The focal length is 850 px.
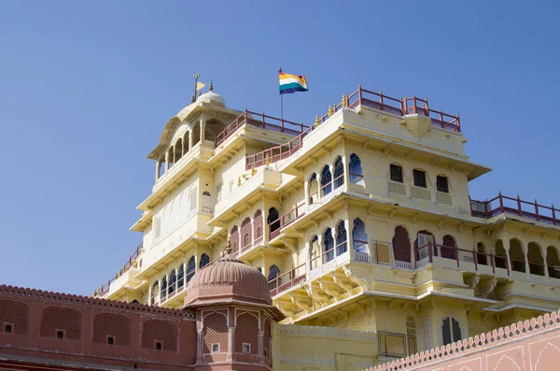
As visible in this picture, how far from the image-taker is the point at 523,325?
19875 mm

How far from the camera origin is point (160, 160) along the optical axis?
4684 cm

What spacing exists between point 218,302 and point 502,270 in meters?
13.1

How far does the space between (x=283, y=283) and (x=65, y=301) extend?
1198 centimetres

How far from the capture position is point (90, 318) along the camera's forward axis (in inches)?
981

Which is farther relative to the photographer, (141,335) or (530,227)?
(530,227)

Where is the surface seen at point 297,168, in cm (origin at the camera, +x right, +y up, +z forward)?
(70, 68, 3456)

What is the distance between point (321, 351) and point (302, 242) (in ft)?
22.7

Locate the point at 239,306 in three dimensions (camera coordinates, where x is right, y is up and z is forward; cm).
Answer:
(-124, -370, 2603)

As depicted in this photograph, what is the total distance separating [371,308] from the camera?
3064 cm

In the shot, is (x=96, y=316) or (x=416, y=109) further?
(x=416, y=109)

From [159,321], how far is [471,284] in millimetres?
12670

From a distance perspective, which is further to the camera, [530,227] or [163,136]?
[163,136]

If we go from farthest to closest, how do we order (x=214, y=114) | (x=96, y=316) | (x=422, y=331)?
(x=214, y=114), (x=422, y=331), (x=96, y=316)

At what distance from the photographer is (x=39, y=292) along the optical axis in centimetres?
2455

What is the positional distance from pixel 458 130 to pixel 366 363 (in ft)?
37.8

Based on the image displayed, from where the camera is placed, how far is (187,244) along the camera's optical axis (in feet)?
132

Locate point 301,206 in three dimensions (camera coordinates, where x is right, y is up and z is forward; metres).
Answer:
(0.85, -0.83, 34.44)

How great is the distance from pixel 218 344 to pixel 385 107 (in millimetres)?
13004

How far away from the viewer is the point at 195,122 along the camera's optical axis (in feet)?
142

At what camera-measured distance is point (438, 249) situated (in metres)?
32.9

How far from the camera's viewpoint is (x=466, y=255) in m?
33.8

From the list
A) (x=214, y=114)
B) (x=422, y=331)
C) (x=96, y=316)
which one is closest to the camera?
(x=96, y=316)
